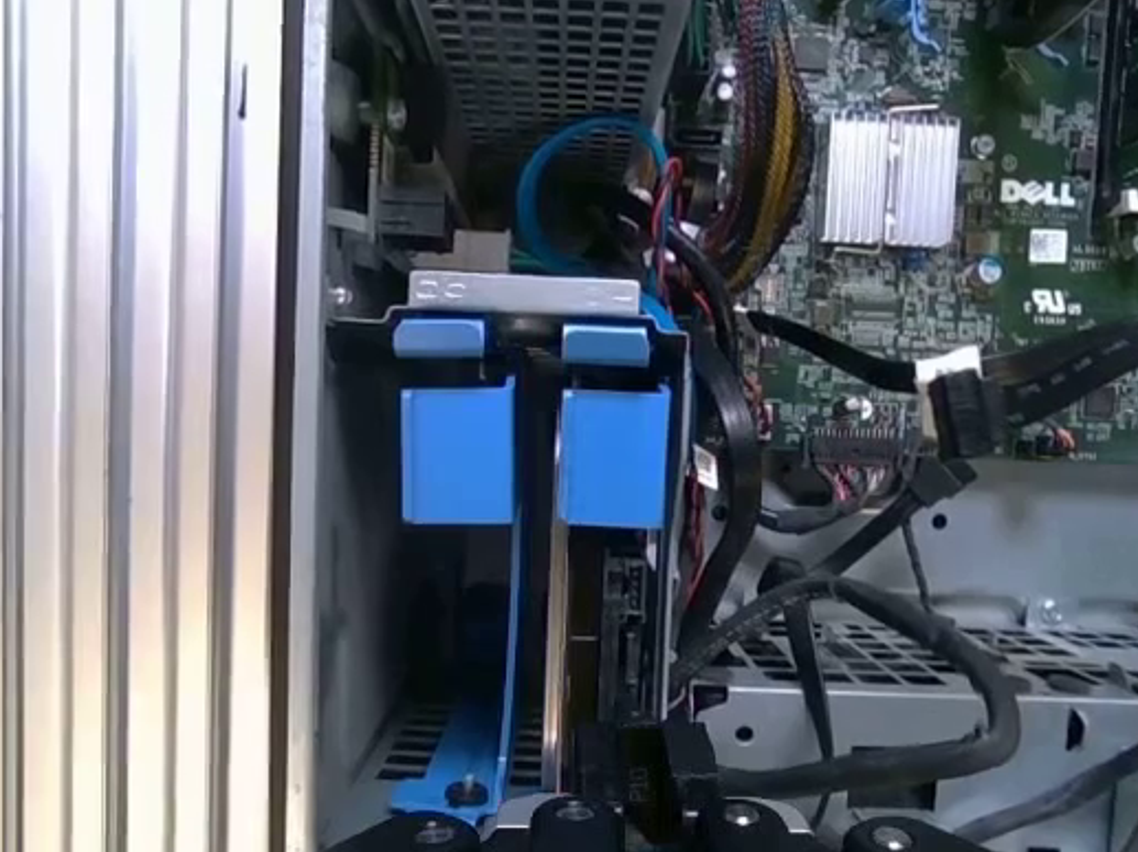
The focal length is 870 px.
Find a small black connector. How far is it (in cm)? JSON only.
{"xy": [967, 403], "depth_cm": 13.5}
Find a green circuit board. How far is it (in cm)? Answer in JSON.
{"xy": [1079, 271], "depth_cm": 30.1}
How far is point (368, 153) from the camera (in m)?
0.182
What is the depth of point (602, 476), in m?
0.168
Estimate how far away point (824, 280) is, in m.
0.300
